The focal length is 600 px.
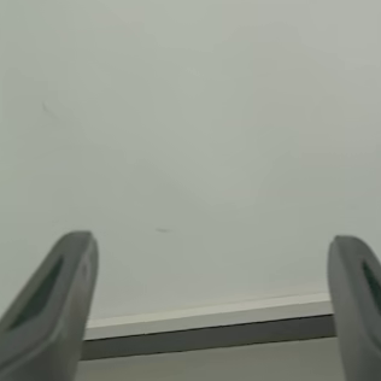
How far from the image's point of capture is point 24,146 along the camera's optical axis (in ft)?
2.235

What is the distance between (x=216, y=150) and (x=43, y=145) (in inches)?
7.78

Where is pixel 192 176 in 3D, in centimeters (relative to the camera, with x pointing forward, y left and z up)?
(66.1, -0.1, 1.6)

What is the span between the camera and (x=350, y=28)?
548mm

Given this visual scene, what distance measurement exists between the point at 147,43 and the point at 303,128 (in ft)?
0.588

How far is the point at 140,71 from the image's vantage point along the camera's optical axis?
60.9cm

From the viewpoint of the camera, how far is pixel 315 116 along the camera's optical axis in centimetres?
59.8

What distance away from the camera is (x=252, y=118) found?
612 mm

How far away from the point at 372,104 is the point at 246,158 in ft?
0.468

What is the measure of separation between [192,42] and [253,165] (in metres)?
0.147

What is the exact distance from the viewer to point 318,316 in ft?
2.392

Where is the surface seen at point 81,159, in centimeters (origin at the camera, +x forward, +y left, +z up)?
(67.8, 12.6, 3.5)

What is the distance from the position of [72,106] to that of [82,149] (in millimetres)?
51

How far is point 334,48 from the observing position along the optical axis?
0.560 metres

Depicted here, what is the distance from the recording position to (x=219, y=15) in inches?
22.19

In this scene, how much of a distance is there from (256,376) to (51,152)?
14.65 inches

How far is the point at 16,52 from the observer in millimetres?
623

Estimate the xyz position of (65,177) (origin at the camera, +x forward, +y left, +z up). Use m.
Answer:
(0.695, 0.147, 0.015)
